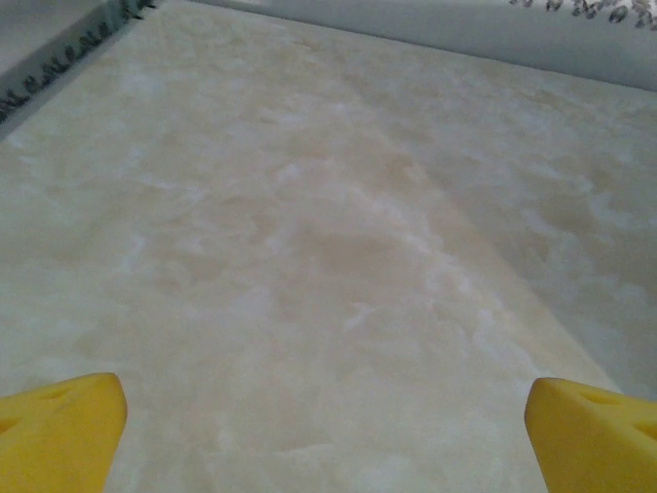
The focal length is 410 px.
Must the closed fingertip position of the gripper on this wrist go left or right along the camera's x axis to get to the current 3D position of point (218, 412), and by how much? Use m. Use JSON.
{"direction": "left", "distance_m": 0.042}

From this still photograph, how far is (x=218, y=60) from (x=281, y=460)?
0.996 feet

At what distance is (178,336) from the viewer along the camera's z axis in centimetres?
17.7

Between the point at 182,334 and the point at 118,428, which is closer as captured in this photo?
the point at 118,428

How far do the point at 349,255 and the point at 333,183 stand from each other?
56mm

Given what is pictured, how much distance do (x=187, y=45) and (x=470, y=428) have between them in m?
0.35

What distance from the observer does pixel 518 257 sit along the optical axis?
0.745ft

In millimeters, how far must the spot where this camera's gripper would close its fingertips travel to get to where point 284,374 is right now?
82

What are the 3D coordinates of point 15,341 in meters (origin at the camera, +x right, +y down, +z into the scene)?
(-0.129, 0.039, 0.168)

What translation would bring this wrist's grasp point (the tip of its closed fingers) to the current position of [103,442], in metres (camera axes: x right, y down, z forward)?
(-0.048, 0.007, -0.007)

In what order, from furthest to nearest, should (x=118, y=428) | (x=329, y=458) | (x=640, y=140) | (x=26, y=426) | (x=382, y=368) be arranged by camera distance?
(x=640, y=140)
(x=382, y=368)
(x=329, y=458)
(x=118, y=428)
(x=26, y=426)

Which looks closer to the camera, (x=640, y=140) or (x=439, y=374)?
(x=439, y=374)

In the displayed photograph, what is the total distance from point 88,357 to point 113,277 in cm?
4.1

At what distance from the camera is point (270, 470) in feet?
0.48

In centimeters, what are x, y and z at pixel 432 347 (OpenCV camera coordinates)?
(5.1, 4.5, 18.7)

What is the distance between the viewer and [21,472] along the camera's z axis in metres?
0.06

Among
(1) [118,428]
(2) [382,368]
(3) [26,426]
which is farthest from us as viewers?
(2) [382,368]

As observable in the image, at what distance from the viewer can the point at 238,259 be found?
207 mm

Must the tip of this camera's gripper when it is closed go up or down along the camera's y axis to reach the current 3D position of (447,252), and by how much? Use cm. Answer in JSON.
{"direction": "up", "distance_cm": 3.3}

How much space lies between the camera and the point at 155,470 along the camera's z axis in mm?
144

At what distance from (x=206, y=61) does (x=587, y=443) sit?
1.137 ft

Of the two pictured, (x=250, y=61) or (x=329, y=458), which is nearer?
(x=329, y=458)

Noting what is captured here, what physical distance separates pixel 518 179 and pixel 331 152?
12.8 centimetres

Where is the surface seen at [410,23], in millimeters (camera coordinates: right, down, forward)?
(91, -233, 412)

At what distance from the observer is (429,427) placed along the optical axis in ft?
0.54

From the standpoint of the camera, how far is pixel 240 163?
253 millimetres

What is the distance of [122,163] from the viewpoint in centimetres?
24.2
